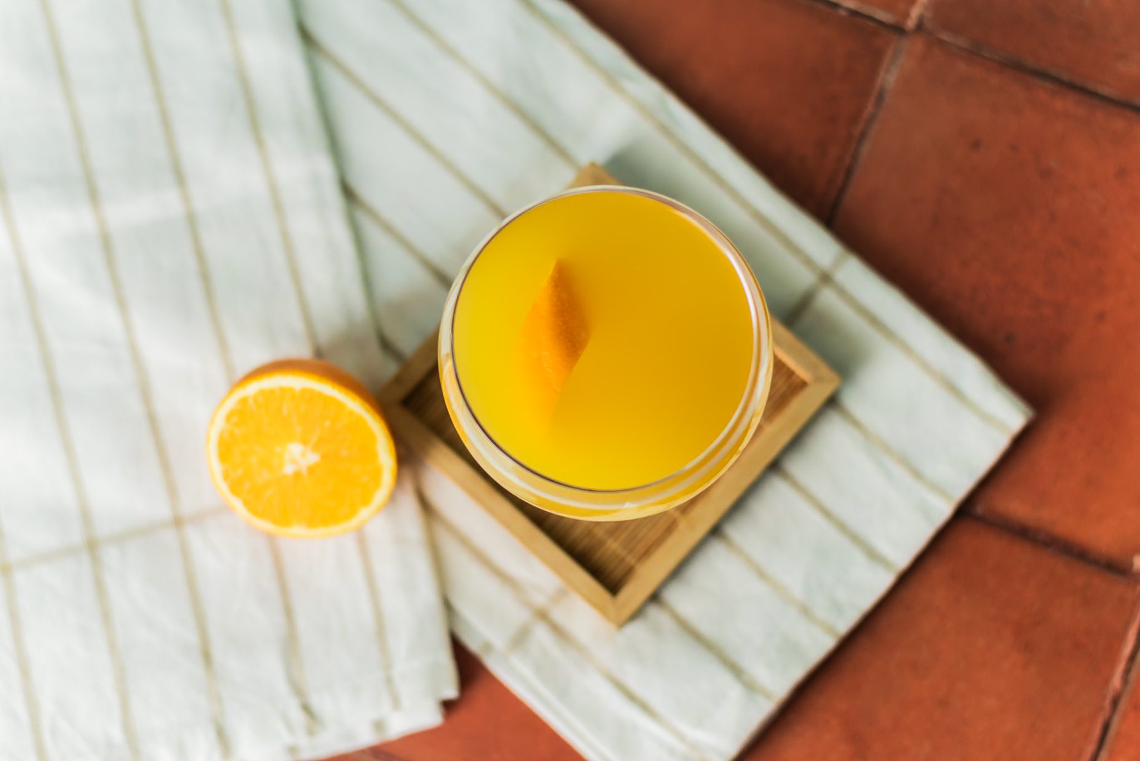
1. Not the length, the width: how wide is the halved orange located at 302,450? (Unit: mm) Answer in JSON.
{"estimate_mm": 63}
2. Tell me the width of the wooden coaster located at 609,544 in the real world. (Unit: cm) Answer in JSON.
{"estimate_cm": 12.4}
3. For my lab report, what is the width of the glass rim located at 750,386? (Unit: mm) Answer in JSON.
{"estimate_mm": 92}
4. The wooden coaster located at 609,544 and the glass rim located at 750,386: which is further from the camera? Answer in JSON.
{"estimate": "wooden coaster"}
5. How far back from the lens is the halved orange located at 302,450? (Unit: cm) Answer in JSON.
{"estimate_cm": 39.4}
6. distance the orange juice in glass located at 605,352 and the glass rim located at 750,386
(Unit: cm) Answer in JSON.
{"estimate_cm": 4.2}
